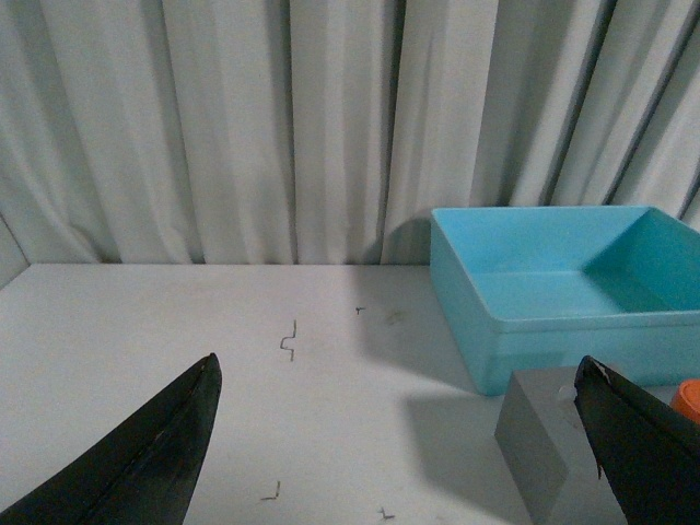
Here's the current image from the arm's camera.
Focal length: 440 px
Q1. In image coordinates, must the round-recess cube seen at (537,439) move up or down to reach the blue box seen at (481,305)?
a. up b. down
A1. a.

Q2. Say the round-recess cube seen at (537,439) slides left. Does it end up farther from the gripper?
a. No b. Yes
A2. a.

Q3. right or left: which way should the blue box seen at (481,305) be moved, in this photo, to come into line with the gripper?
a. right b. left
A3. b.

